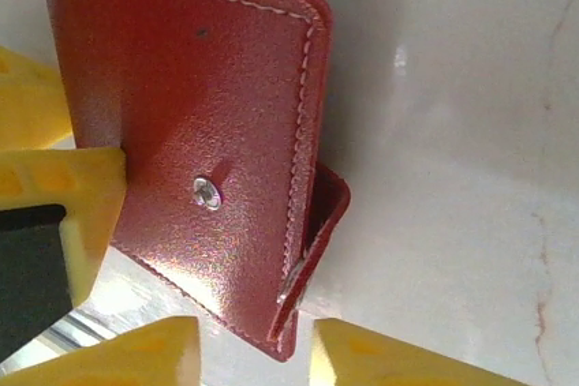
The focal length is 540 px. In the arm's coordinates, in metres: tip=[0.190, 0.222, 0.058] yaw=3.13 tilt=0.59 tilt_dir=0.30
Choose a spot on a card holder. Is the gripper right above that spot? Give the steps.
Card holder: at (198, 124)
Going straight down, the gripper lands at: (352, 210)
Offset right in the picture: about -0.033 m
Offset up in the picture: about 0.018 m
Picture right, in the arm's axes = (cos(yaw), sin(yaw)) = (cos(3.13), sin(3.13)) = (-1.000, 0.012)
Picture up, in the arm's axes = (-sin(yaw), cos(yaw)) = (-0.012, -1.000)
Move = offset right * picture right + offset up * picture up = -0.033 * (-1.000, 0.012) + 0.018 * (-0.012, -1.000) = (0.033, -0.018) m
New position = tip + move = (0.190, 0.222) + (0.033, -0.018) = (0.223, 0.204) m
Distance to move = sqrt(0.033^2 + (-0.018)^2) = 0.038 m
Lined up (within 0.02 m)? 0.038 >= 0.02, so no
